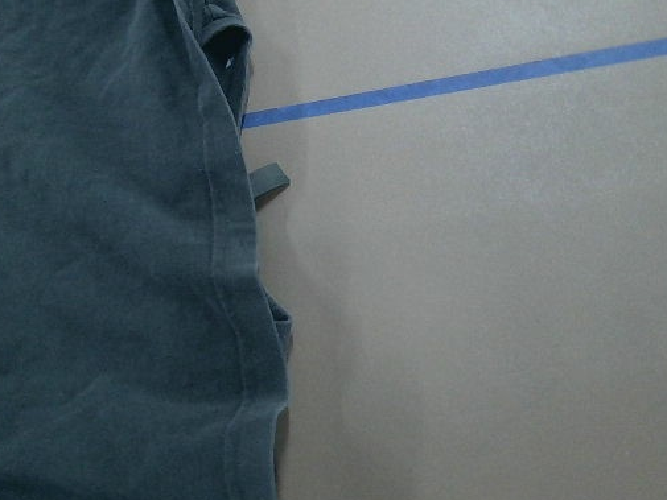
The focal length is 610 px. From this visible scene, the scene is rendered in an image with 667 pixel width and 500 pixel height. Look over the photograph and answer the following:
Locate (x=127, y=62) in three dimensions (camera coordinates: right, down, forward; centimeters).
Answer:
(-12.6, -11.5, 37.1)

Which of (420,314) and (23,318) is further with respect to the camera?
(23,318)

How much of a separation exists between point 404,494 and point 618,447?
3.61 inches

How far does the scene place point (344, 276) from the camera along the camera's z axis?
1.013 ft

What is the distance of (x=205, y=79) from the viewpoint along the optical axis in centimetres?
33.7

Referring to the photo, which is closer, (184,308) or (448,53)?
(184,308)

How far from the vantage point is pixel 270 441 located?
255 mm

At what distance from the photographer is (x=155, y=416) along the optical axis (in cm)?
28.9

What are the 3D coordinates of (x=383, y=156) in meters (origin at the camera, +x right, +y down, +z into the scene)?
(0.027, -0.050, 0.326)

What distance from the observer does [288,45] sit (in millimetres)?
367

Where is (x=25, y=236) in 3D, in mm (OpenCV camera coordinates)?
(-175, -8, 344)

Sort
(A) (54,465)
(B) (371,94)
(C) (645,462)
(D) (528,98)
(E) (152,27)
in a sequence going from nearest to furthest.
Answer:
(C) (645,462) → (A) (54,465) → (D) (528,98) → (B) (371,94) → (E) (152,27)

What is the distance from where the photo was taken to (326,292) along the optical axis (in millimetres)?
308

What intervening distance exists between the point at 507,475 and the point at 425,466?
0.03 metres

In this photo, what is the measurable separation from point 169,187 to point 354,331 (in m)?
0.13

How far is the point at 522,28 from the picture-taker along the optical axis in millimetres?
336

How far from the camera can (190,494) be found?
268mm

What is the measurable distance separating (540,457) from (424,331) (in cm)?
7.3

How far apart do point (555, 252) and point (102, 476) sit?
0.777 feet

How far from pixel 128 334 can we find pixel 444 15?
0.25 m

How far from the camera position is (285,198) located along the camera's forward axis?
0.33 metres

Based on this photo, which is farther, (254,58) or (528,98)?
(254,58)

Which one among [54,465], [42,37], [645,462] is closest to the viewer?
[645,462]
